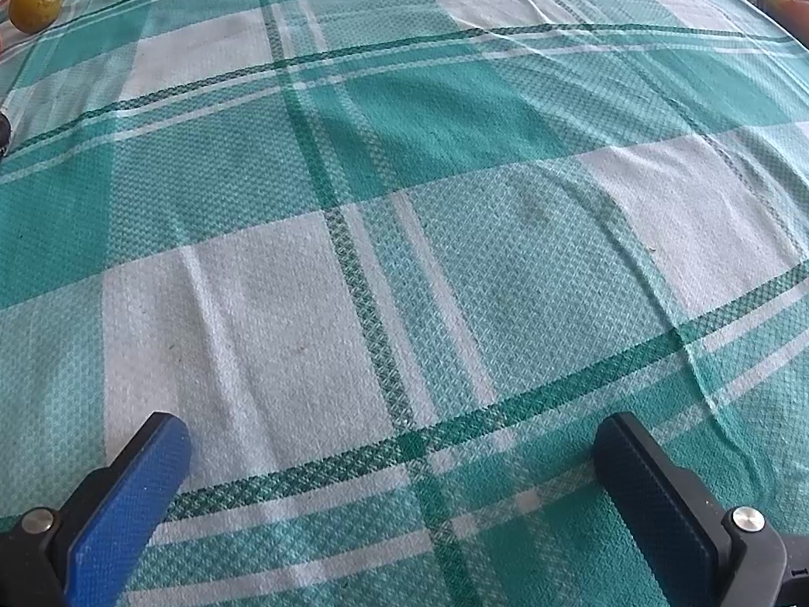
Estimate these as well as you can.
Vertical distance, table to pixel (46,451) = 0 millimetres.
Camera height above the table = 112 millimetres.
